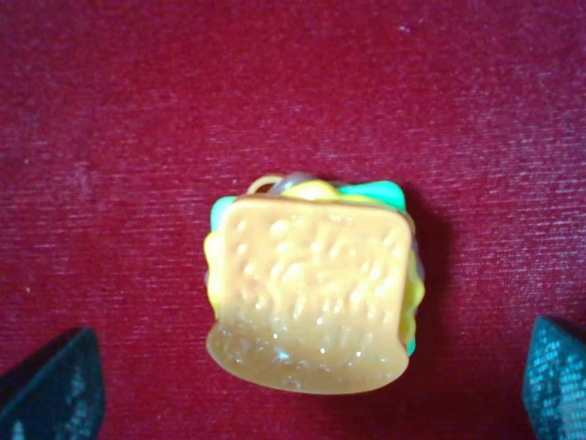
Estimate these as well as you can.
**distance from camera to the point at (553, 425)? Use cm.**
About 11.0 cm

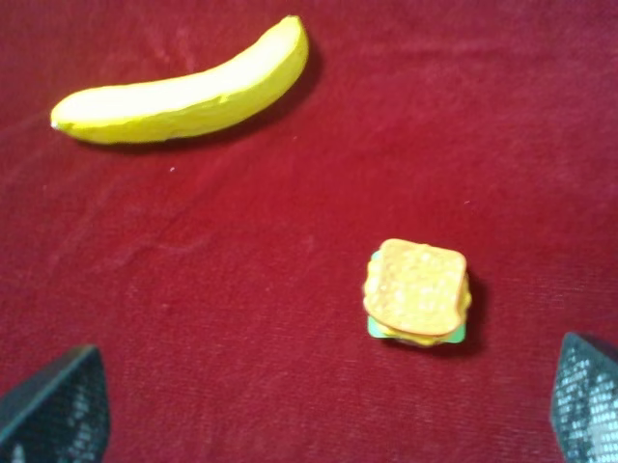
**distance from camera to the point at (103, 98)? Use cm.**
About 40.3 cm

